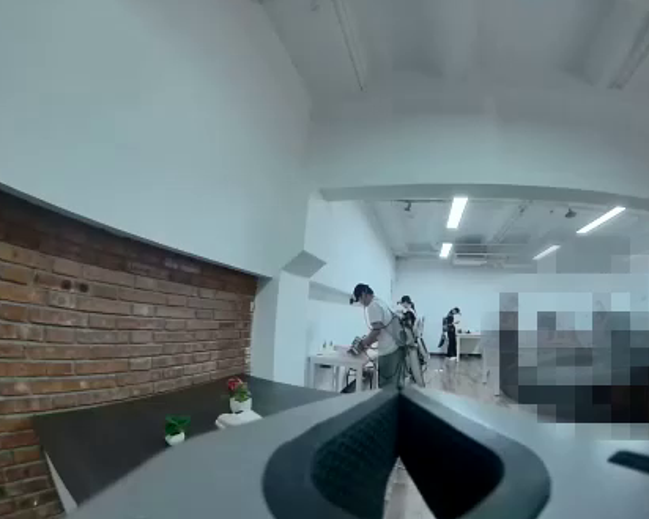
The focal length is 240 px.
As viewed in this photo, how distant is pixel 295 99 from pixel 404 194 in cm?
118.6

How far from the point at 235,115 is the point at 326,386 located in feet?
8.968

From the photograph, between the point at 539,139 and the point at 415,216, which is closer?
the point at 539,139

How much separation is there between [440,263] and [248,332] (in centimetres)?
501.6

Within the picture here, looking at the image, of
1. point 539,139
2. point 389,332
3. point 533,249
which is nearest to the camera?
point 539,139

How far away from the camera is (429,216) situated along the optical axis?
12.891ft

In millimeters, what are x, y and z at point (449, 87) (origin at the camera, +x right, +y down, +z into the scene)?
(976, -1528, 1614)

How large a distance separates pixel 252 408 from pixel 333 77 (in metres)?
2.419

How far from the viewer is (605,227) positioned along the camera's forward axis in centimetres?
217.9

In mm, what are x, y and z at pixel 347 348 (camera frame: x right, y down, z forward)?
(235, 1033, 2665)

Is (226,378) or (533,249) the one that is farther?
(533,249)

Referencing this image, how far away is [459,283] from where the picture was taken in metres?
5.074

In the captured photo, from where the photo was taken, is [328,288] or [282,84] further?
[328,288]

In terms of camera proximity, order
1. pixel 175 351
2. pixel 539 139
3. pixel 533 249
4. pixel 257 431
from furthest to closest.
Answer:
pixel 533 249 → pixel 539 139 → pixel 175 351 → pixel 257 431

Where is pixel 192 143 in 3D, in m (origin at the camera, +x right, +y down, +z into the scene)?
(-0.636, -0.534, 1.063)

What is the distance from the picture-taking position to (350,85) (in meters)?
1.885

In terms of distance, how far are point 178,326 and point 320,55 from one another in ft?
6.886

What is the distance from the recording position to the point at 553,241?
325.9cm

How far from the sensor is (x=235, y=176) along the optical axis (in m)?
1.346

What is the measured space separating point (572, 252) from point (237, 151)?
14.848 feet

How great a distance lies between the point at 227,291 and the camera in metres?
1.491

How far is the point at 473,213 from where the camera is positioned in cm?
354.1

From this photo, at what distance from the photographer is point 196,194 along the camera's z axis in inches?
44.01
